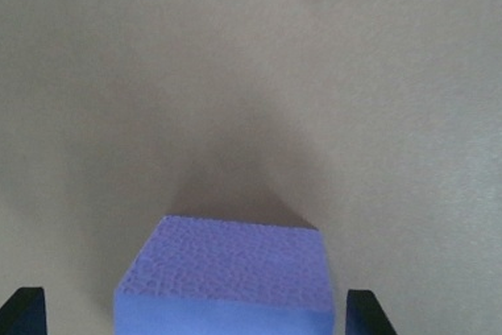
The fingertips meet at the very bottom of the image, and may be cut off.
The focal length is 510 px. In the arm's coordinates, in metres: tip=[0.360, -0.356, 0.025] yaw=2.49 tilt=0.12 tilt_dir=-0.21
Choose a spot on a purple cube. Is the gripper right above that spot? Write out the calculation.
Purple cube: at (224, 331)
Where the gripper would land: (196, 318)
Offset right in the image ≈ 0.013 m
Offset up in the image ≈ 0.013 m (measured parallel to the ground, though from here the point appears below the landing spot)
Image right, in the arm's axes = (cos(yaw), sin(yaw)) = (cos(2.49), sin(2.49)) = (-0.795, 0.606)
Image up, in the arm's axes = (-sin(yaw), cos(yaw)) = (-0.606, -0.795)
Move = offset right × image right + offset up × image up = 0.013 × (-0.795, 0.606) + 0.013 × (-0.606, -0.795) = (-0.018, -0.002) m
Goal = tip + move = (0.360, -0.356) + (-0.018, -0.002) = (0.342, -0.358) m
Length of the move = √((-0.018)² + (-0.002)²) = 0.018 m
Lined up (within 0.02 m)? 0.018 < 0.02, so yes
